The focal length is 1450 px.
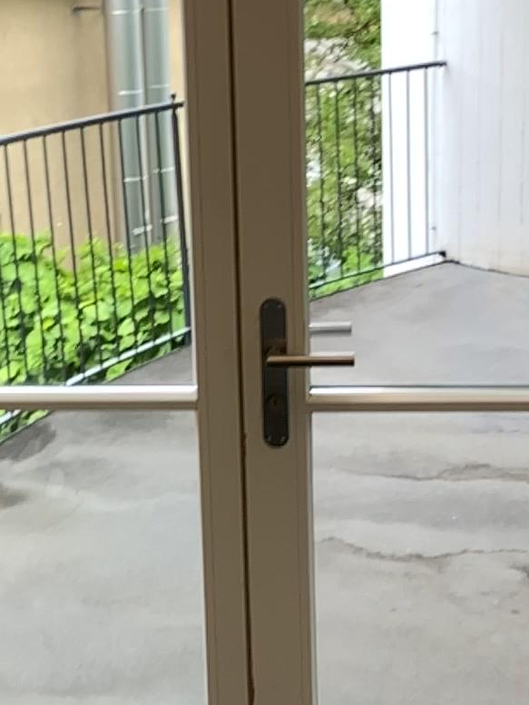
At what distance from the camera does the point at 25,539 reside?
150 inches

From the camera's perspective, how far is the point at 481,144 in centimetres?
479

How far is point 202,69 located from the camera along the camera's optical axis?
81.1 inches

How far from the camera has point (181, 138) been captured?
82.6 inches

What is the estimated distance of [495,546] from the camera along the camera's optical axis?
3955 mm

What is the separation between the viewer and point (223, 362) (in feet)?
7.15

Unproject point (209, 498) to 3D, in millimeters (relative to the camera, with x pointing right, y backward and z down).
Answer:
(-85, -2237, 223)

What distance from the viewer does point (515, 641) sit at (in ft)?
11.3

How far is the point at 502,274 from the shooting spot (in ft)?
16.0

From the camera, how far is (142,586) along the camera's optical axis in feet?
12.2
